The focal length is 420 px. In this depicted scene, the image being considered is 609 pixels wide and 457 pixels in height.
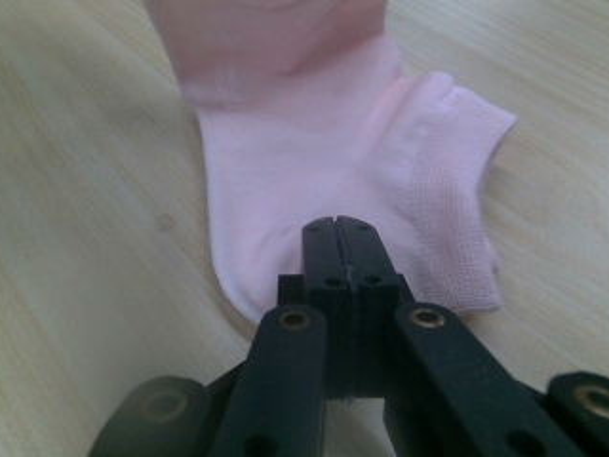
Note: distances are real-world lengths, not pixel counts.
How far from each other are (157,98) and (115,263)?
0.235 ft

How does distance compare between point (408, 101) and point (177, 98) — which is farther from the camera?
point (177, 98)

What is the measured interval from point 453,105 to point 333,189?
0.164 feet

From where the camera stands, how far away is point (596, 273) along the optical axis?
11.7 cm

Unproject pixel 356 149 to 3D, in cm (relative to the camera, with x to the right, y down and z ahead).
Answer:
(1.5, -2.3, 12.0)

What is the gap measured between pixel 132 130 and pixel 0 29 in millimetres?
100

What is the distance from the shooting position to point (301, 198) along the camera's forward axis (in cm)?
10.8

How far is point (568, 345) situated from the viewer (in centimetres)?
10.6

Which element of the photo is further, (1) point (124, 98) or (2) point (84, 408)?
(1) point (124, 98)

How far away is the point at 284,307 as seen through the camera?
71 mm

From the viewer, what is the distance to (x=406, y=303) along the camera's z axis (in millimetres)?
71

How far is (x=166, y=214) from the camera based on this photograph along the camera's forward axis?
128 millimetres

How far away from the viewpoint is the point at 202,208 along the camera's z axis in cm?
12.5

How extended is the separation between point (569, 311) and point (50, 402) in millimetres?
134

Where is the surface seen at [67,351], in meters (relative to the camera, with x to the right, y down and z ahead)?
(-0.061, 0.032, 0.105)

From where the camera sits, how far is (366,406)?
91 millimetres

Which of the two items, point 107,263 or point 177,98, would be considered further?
point 177,98
